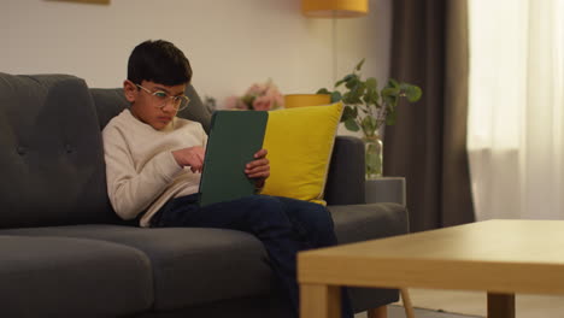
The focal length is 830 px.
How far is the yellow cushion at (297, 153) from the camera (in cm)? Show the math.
Edges: (309, 106), (292, 198)
True span ≈ 28.6 cm
Span in the image = √((309 - 292)² + (198 - 106)²) = 94 px
Distance from the camera = focal length × true span / span in the image = 830 × 28.6 / 94 = 252.5 cm
